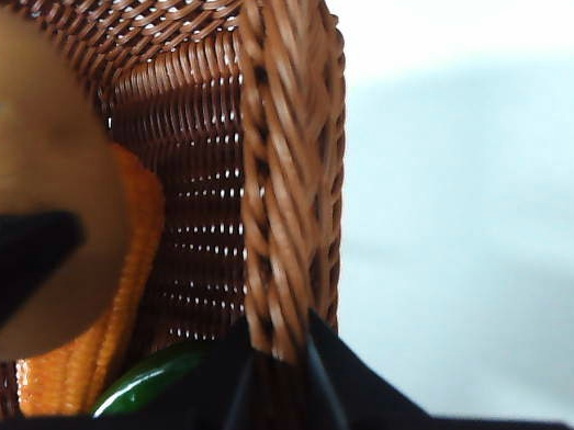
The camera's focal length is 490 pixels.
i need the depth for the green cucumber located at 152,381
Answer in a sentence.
The distance between the lens and the green cucumber located at 152,381 is 0.176 meters.
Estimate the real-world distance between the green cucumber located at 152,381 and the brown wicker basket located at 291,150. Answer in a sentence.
The estimated distance from the brown wicker basket located at 291,150 to the green cucumber located at 152,381 is 0.112 meters.
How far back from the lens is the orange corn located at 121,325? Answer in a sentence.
From where the picture was taken, the orange corn located at 121,325 is about 0.199 meters away.
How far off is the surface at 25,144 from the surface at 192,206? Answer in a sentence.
From the surface at 192,206 to the surface at 25,144 it is 0.082 meters.
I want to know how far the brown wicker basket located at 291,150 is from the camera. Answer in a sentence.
The estimated depth of the brown wicker basket located at 291,150 from the camera is 0.108 meters.
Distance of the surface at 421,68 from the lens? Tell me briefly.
The depth of the surface at 421,68 is 0.362 meters.
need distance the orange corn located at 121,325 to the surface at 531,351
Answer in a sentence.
The straight-line distance between the orange corn located at 121,325 and the surface at 531,351 is 0.216 meters.
